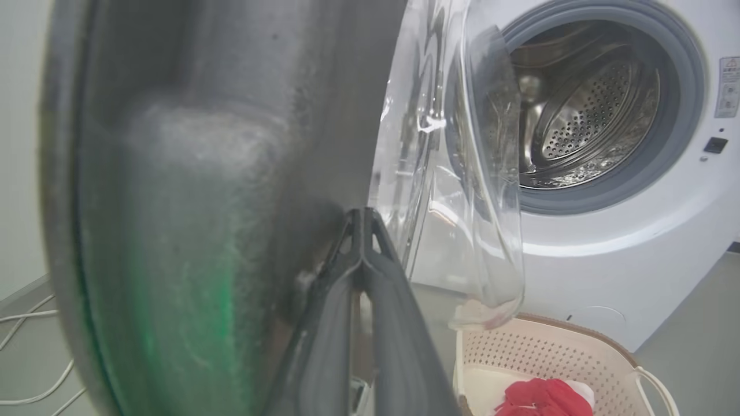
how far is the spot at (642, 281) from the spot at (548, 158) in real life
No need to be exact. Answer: 41 cm
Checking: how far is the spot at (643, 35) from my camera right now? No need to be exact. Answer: 37 cm
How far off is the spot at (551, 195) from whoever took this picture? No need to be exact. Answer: 52 cm
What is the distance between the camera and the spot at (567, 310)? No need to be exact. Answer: 59 cm
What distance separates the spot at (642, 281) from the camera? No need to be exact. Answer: 51 cm
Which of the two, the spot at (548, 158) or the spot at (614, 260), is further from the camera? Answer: the spot at (548, 158)
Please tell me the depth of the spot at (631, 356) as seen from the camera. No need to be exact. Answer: 45 cm
